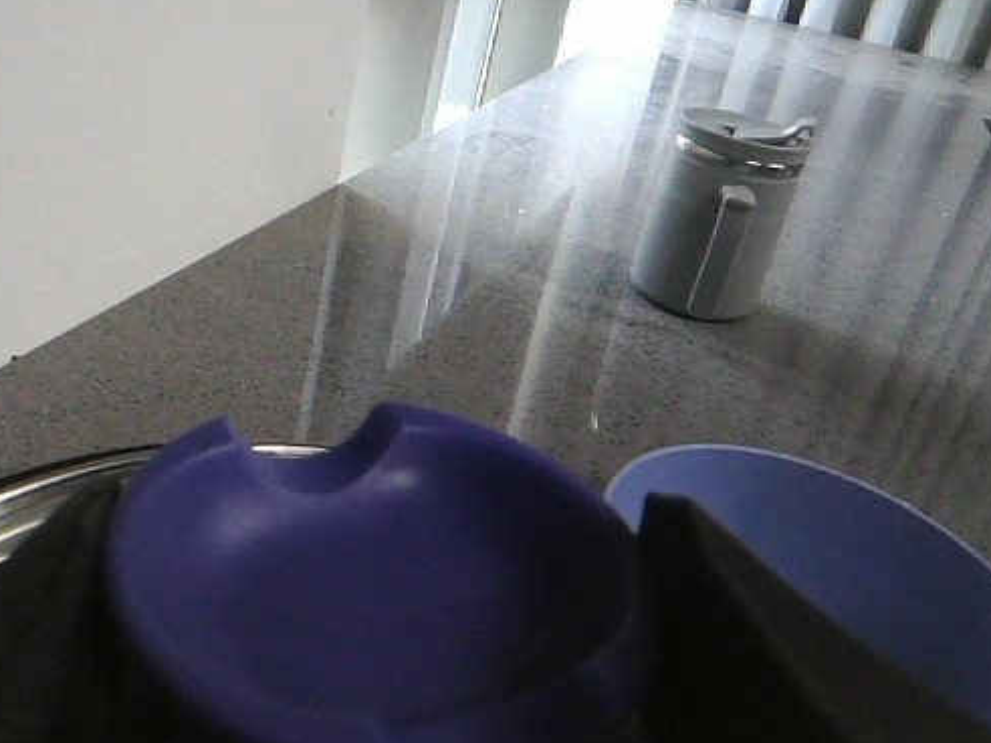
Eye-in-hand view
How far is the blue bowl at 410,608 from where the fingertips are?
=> Roughly 0.016 metres
